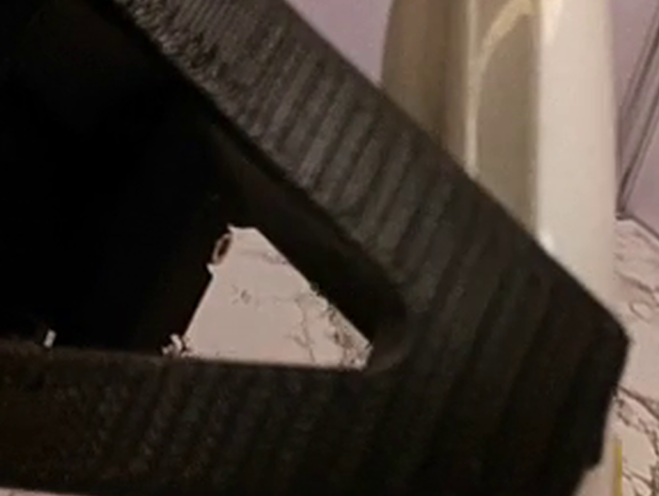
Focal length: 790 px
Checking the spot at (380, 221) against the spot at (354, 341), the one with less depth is the spot at (380, 221).
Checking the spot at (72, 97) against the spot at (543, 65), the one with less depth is the spot at (543, 65).
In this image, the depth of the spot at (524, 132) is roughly 6.1 centimetres.
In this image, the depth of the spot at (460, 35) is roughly 6.5 centimetres.
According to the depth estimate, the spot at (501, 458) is 4.7 centimetres from the camera.
